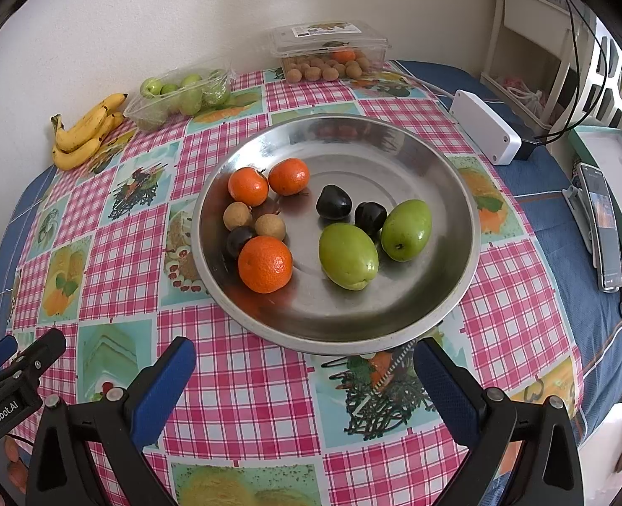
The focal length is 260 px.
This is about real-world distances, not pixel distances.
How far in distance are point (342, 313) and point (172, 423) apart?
161mm

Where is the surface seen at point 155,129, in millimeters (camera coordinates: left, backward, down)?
(261, -343, -213)

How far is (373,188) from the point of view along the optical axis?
9.34 inches

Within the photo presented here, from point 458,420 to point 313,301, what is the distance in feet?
0.452

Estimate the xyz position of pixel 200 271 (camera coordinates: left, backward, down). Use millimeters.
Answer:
(79, -172, 12)

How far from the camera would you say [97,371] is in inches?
6.47

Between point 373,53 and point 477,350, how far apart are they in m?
0.410

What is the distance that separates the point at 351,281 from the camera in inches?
6.61

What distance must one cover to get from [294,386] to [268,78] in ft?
1.546

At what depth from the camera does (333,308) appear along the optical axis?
185 millimetres

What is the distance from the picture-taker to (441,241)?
0.199 metres

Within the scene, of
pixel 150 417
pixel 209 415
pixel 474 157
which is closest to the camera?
pixel 150 417

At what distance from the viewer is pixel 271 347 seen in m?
0.175

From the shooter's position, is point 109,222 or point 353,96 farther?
point 353,96

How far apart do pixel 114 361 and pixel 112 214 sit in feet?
0.628

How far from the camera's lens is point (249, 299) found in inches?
7.02

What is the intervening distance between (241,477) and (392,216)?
224 millimetres

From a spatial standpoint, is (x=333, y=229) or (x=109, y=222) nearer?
(x=333, y=229)

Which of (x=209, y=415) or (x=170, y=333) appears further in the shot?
(x=170, y=333)

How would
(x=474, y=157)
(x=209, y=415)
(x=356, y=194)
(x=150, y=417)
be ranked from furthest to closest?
(x=474, y=157), (x=356, y=194), (x=209, y=415), (x=150, y=417)

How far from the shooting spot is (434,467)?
11.8 centimetres

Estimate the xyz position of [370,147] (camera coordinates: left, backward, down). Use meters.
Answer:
(-0.063, -0.254, -0.113)

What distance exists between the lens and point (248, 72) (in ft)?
1.347
